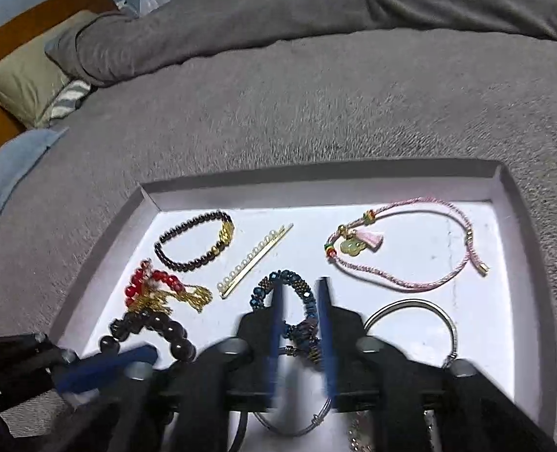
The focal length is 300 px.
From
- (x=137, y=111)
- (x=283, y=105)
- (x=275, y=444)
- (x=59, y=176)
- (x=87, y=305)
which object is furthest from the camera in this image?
(x=137, y=111)

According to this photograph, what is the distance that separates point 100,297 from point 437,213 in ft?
0.86

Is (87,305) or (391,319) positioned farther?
(87,305)

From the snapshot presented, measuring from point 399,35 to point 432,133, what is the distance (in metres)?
0.31

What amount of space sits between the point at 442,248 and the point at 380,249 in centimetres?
3.7

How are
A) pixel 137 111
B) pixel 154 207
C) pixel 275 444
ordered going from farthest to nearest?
pixel 137 111 > pixel 154 207 > pixel 275 444

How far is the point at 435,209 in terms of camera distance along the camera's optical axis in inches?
6.74

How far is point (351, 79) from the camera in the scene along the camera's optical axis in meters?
0.33

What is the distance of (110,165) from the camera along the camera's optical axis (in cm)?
39.1

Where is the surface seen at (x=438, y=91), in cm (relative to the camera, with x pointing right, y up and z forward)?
(17.0, 14.4, 26.7)

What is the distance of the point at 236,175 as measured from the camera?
0.706 feet

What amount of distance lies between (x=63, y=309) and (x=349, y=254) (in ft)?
0.71

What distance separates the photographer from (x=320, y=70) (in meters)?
0.38

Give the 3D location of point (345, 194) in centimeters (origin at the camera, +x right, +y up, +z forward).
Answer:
(4.4, 2.1, 19.4)

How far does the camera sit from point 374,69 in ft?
1.10

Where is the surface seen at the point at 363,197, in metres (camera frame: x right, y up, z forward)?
(0.056, 0.018, 0.191)

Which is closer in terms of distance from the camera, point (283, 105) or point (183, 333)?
point (183, 333)

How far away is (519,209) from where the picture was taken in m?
0.12

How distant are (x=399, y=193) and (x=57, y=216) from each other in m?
0.44

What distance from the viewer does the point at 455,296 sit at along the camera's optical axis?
5.31 inches

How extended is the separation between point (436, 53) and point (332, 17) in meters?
0.24

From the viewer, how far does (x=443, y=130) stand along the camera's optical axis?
224 millimetres

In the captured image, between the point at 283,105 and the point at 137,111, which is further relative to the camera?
the point at 137,111
